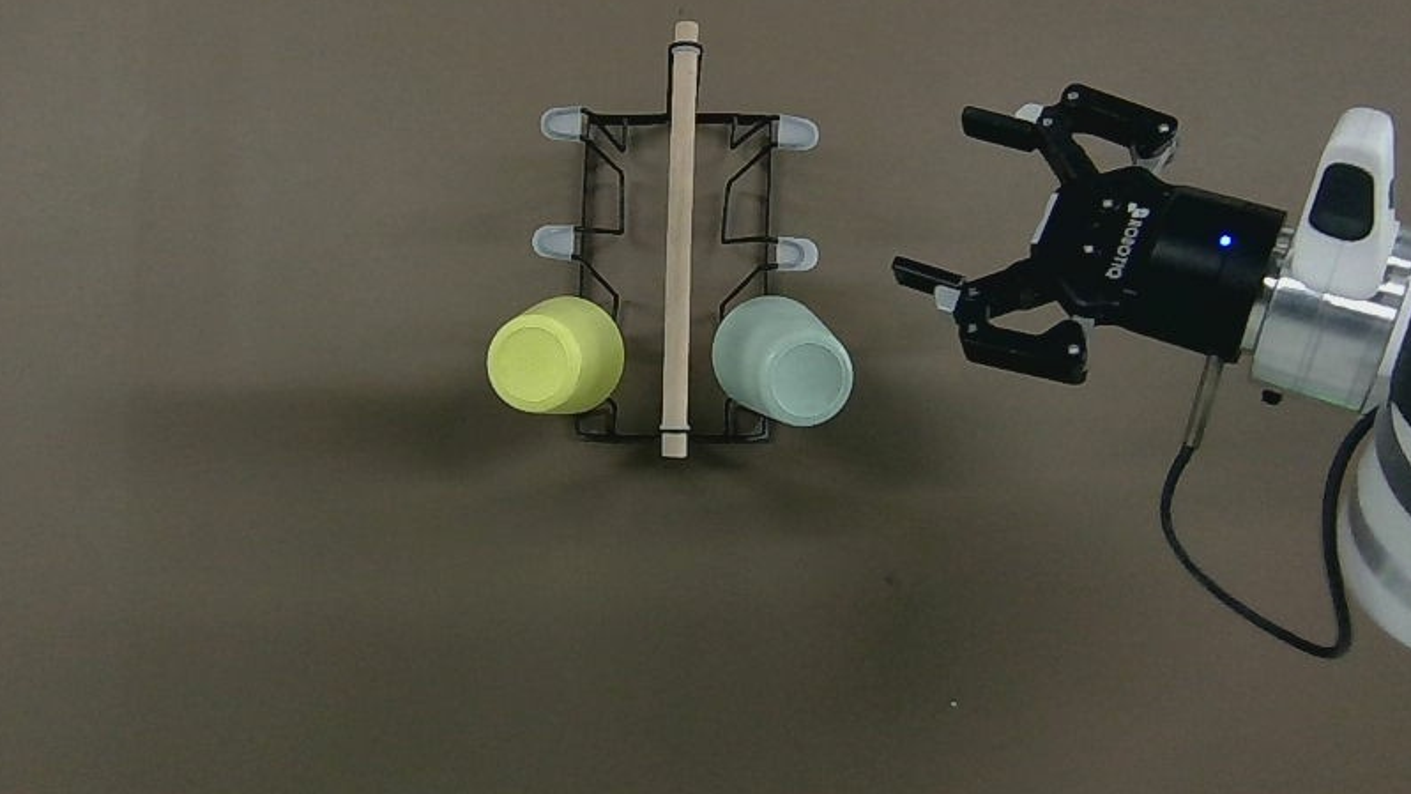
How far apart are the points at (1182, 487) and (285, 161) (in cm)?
67.4
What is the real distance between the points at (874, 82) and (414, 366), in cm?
38.6
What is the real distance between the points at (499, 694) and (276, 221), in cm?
36.5
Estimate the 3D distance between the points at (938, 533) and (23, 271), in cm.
66.6
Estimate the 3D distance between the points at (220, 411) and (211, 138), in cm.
19.6
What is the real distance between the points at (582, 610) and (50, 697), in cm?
36.2
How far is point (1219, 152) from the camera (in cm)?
87.2
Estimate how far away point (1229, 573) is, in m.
0.840
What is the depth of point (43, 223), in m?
0.856
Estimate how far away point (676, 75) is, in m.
0.698
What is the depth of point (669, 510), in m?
0.840
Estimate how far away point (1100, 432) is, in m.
0.843
